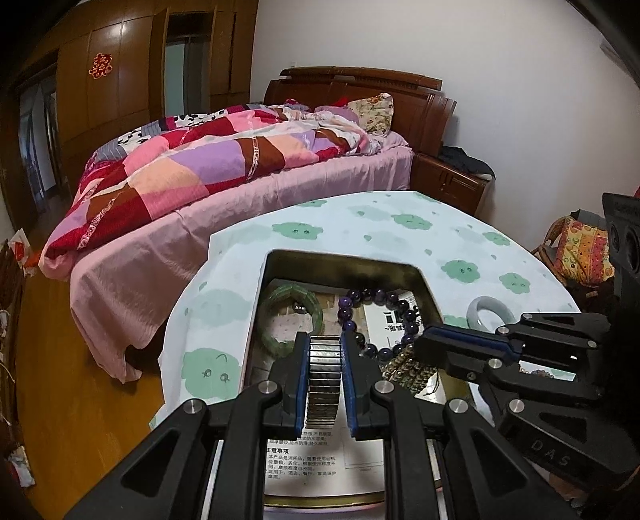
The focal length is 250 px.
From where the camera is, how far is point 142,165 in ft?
2.132

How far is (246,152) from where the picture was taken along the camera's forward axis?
30.61 inches

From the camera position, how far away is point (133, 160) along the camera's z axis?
662mm

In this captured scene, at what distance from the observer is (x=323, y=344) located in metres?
0.112

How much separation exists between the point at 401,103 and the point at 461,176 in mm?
704

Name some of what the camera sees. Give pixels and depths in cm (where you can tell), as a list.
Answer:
- dark beaded strand (408, 364)
- patchwork quilt (208, 160): 68.5 cm
- open metal tin (344, 260): 22.8 cm
- pale jade bangle (490, 314)
- green bracelet (265, 328)
- purple bead bracelet (376, 296)

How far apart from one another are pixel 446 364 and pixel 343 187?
42.17 inches

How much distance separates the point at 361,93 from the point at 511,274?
75.66 inches

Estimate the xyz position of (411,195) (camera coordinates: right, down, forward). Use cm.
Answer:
(17.5, -15.9, 44.8)

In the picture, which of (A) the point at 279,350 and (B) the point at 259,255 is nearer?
(A) the point at 279,350

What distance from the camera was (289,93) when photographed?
2.005 m

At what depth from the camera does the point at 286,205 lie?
0.884 m

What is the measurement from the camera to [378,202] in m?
0.409

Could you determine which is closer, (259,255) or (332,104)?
(259,255)

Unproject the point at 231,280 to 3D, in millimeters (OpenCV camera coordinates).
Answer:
(-94, 5, 242)

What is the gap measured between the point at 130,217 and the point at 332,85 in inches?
79.67

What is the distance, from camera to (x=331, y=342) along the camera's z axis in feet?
0.372
